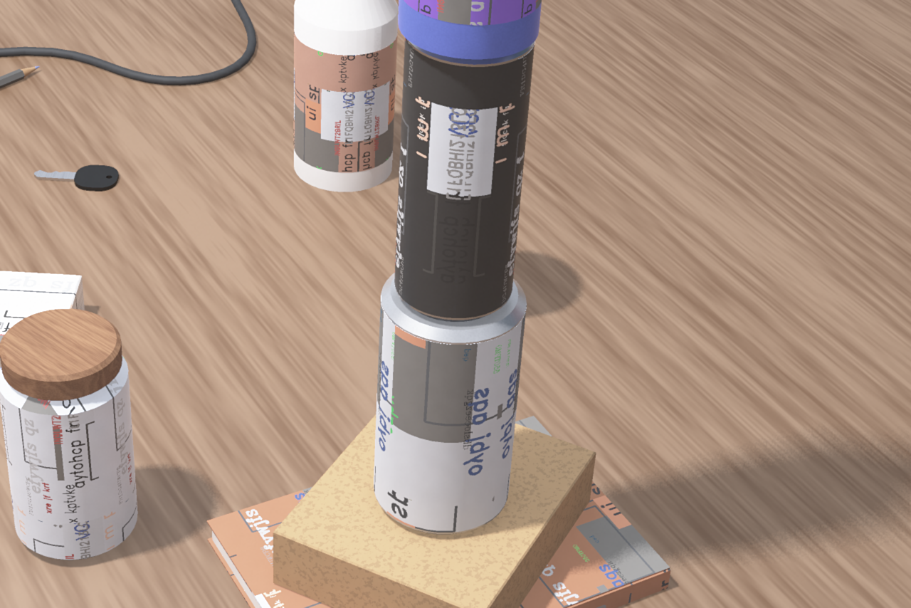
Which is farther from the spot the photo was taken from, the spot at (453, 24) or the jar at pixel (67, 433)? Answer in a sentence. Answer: Of the spot at (453, 24) and the jar at pixel (67, 433), the one farther from the camera is the jar at pixel (67, 433).
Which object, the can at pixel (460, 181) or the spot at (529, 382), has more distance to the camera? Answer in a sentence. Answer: Depth comparison of the can at pixel (460, 181) and the spot at (529, 382): the farther is the spot at (529, 382).
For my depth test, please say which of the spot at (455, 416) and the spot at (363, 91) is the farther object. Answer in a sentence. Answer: Depth comparison of the spot at (455, 416) and the spot at (363, 91): the farther is the spot at (363, 91).
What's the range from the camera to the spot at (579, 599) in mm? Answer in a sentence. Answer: Judging by eye, the spot at (579, 599) is 878 mm from the camera.
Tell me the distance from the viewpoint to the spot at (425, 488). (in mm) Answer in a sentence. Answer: From the viewpoint of this photo, the spot at (425, 488) is 838 mm away.
